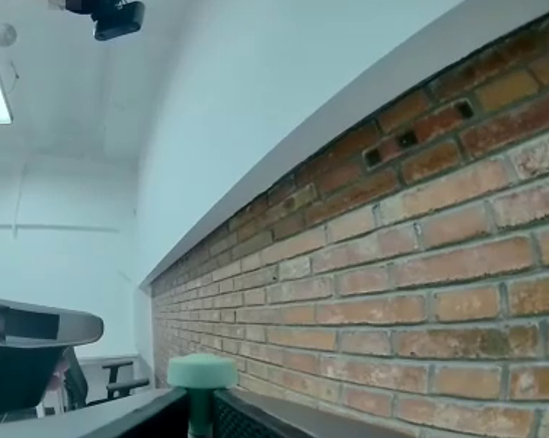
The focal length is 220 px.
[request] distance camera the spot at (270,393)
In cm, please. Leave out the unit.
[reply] 51.5
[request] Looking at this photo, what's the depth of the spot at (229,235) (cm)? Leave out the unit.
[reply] 84.3
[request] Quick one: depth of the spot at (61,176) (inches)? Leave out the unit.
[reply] 73.4
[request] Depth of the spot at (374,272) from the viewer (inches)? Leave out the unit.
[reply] 16.4
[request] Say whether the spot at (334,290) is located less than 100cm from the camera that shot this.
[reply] yes
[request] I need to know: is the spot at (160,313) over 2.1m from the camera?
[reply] no
